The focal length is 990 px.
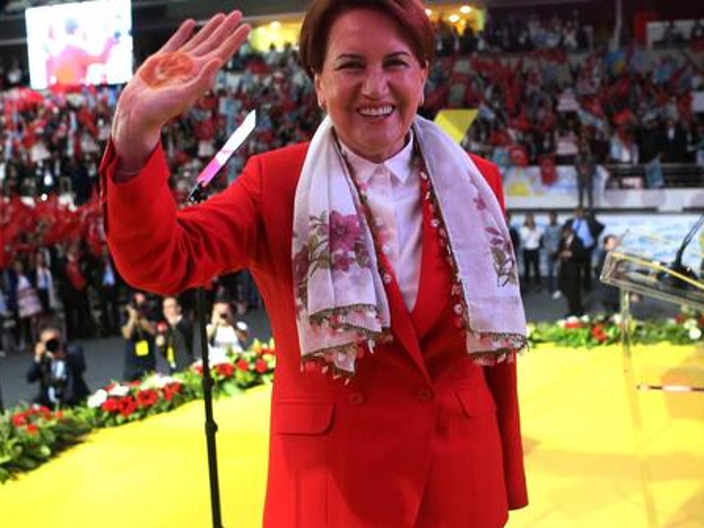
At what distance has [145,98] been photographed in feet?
4.94

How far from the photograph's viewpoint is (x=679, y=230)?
1311cm

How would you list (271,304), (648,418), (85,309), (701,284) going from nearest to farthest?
(271,304)
(701,284)
(648,418)
(85,309)

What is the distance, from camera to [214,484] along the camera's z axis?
7.78 feet

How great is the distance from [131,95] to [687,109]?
50.7 ft

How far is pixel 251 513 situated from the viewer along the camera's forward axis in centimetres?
461

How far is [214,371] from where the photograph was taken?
679 cm

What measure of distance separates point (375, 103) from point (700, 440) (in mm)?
4092

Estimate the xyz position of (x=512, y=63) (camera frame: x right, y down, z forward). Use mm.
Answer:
(3008, -3747, 18265)

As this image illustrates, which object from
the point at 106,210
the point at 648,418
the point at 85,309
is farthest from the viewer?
the point at 85,309

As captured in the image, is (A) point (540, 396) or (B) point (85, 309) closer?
(A) point (540, 396)

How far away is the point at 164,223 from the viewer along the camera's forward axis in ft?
4.90

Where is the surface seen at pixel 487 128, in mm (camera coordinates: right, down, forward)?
(2331, -2331, 16847)

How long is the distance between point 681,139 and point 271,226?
1458 cm

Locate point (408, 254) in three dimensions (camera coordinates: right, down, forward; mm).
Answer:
(99, -17, 1721)

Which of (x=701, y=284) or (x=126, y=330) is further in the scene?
(x=126, y=330)

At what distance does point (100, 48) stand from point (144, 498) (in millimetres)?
16225

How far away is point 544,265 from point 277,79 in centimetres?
727

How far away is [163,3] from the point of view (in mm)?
21551

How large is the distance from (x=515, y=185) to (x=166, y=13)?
9.92m

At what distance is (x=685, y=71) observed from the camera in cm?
1663

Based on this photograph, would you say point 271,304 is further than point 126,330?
No

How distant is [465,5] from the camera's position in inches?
827
